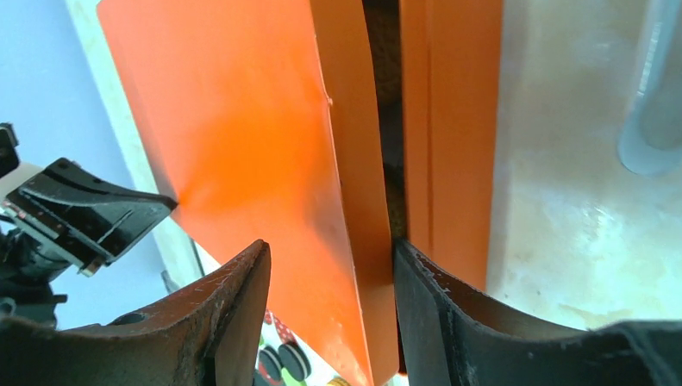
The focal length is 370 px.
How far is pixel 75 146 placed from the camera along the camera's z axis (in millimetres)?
722

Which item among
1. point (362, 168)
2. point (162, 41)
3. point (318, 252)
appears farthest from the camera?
point (162, 41)

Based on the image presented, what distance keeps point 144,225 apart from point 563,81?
34.8cm

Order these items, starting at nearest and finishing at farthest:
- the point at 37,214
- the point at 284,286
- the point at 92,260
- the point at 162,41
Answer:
the point at 284,286 < the point at 162,41 < the point at 37,214 < the point at 92,260

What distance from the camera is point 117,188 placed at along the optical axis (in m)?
0.348

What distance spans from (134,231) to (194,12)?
256mm

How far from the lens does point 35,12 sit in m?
0.643

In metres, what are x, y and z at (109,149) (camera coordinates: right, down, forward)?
(-0.477, -0.089, 0.760)

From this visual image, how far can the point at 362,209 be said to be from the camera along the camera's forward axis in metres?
0.128

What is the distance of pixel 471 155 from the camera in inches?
6.15

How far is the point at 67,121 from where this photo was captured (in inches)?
27.79

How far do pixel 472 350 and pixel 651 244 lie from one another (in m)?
0.120

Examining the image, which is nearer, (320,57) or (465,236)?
(320,57)

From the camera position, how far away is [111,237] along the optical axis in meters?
0.351

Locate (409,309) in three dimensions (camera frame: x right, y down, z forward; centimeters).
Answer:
(2.1, 3.6, 11.5)

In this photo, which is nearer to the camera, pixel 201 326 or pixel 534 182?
pixel 201 326

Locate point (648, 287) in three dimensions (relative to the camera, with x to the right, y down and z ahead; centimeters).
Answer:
(12.0, 3.7, 14.3)

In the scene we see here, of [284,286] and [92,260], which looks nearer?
[284,286]

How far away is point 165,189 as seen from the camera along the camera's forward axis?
1.154ft

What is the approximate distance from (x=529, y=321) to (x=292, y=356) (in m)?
0.392

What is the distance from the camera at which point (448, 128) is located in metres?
0.141

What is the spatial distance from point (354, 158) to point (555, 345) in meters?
0.087

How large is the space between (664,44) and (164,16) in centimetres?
22.0
